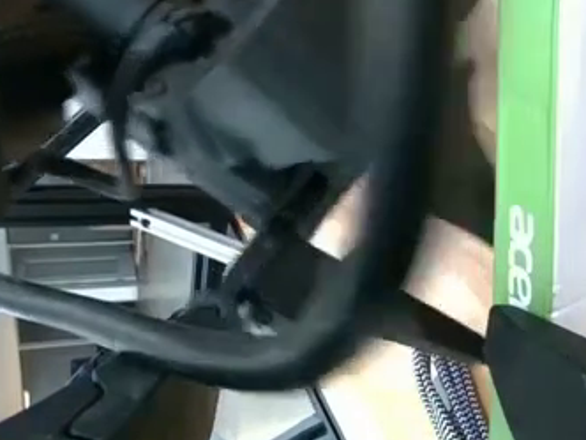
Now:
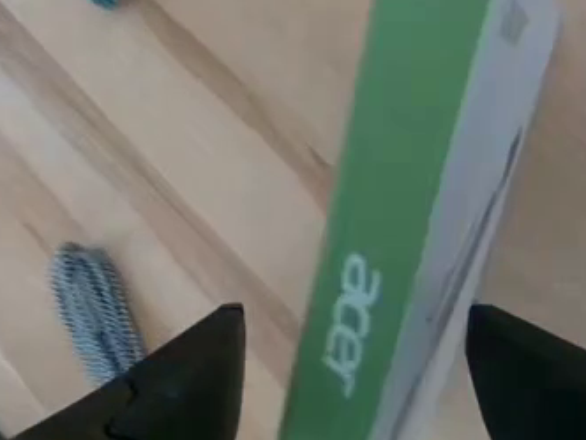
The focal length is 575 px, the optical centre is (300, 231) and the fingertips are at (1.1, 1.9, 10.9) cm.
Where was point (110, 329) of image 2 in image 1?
[458, 407]
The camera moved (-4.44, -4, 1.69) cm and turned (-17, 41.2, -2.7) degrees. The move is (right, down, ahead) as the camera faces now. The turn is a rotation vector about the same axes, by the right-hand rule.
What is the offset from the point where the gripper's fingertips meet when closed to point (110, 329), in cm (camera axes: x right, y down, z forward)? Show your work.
Same point in image 1: (458, 407)
Lens distortion: small
With the camera's turn undone = (458, 407) rotated by (17, -41.2, 2.7) degrees = (16, 227)
Shift in y = 227 - 329 = -102 px
Pixels from centre = 227 - 231 = -4 px
Depth = (focal length * move down - pixels from centre * move ahead) / shift = (575 * (-4) - (-4) * 1.69) / (-102) = (-2300 - (-6.76)) / (-102) = -2293.24 / (-102) = 22.5 cm
Right of the camera = (x - centre x) * depth / focal length = (110 - 300) * 22.5 / 575 = -7.4 cm
Down from the camera = (y - centre y) * depth / focal length = (329 - 231) * 22.5 / 575 = 3.8 cm
From the fingertips = (right, down, depth) - fingertips = (-7.4, 3.8, 22.5) - (1.1, 1.9, 10.9) = (-8.5, 1.9, 11.6) cm
Is that point where the fingertips would close? no
